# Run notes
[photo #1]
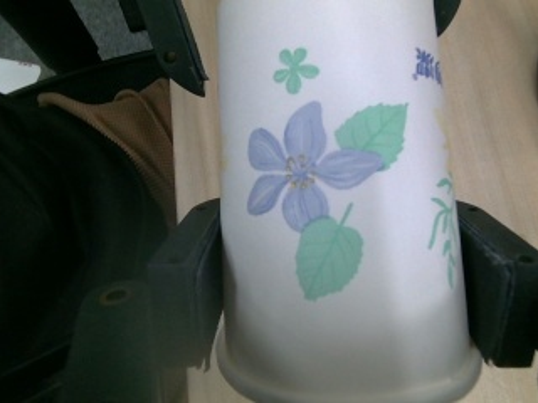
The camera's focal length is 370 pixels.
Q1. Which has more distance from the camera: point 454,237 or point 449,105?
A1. point 449,105

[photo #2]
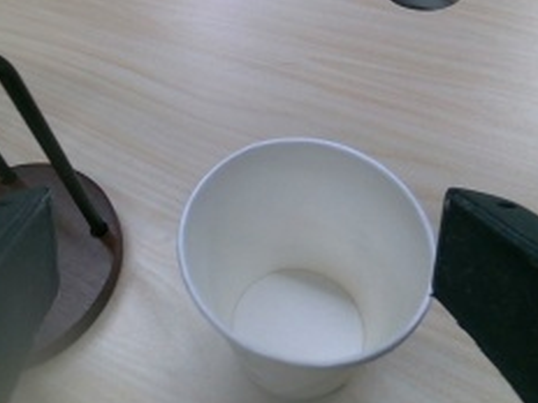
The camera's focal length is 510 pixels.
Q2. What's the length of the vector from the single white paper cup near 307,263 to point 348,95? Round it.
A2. around 4 in

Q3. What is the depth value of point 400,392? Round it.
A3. around 8 in

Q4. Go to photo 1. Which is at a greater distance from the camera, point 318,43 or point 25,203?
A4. point 25,203

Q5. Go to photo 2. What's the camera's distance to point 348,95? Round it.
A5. around 11 in

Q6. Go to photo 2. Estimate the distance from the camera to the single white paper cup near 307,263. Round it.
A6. around 9 in

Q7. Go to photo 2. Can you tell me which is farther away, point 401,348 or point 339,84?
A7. point 339,84

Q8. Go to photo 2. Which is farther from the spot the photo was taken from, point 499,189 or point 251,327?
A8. point 499,189

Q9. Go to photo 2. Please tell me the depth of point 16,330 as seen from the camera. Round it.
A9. around 3 in

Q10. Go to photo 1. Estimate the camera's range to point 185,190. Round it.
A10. around 7 in

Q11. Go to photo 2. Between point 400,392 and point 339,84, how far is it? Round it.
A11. around 6 in

